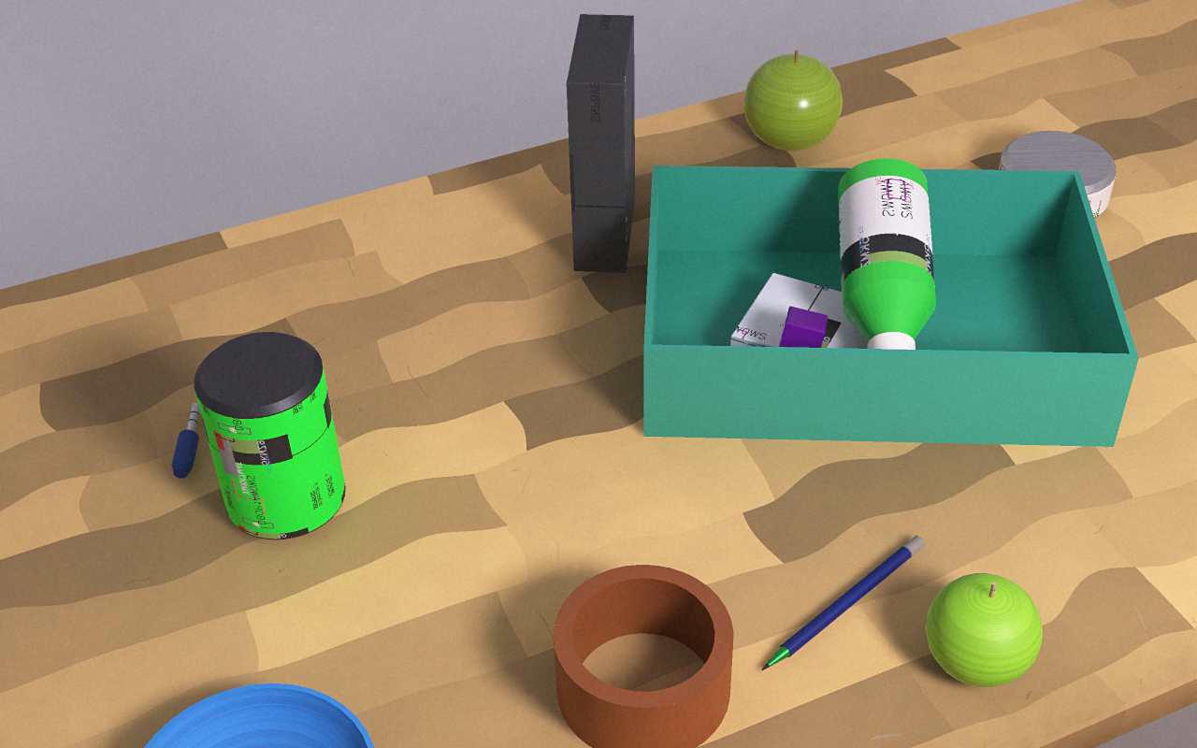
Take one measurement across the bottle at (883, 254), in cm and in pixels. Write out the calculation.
True span ≈ 5.8 cm
Opposite edges: (841, 256), (931, 252)
Span in the image = √((931 − 841)² + (256 − 252)²) = 90 px
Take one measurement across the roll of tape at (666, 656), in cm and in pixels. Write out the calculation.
True span ≈ 9.3 cm
Opposite edges: (555, 656), (731, 656)
Span in the image = 731 − 555 = 176 px
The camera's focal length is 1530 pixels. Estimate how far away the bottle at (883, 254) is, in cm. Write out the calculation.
Distance from the camera = focal length × true span / span in the image = 1530 × 5.8 / 90 = 98.6 cm
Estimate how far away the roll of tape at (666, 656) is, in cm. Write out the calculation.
Distance from the camera = focal length × true span / span in the image = 1530 × 9.3 / 176 = 80.8 cm
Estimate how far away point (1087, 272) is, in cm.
103.5
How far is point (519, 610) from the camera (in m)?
0.890
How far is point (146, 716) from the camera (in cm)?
84.0
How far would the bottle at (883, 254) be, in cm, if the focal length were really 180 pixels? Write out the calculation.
Distance from the camera = focal length × true span / span in the image = 180 × 5.8 / 90 = 11.6 cm
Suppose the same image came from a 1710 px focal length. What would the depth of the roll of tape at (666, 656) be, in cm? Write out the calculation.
Distance from the camera = focal length × true span / span in the image = 1710 × 9.3 / 176 = 90.4 cm
